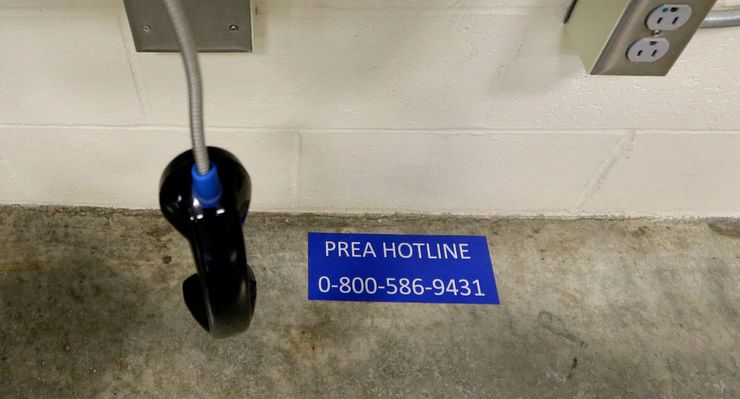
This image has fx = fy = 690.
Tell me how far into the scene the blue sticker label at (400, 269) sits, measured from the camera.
Roughly 89.1 cm from the viewpoint.

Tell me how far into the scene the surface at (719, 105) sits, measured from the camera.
Roughly 82.8 cm from the viewpoint.

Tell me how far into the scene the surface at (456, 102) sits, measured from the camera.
Roughly 80.9 cm from the viewpoint.

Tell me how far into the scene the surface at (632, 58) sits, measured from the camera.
Roughly 67.7 cm from the viewpoint.

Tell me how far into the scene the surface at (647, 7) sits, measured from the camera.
Roughly 62.7 cm from the viewpoint.

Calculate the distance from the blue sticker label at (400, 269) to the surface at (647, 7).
Around 42.9 cm.

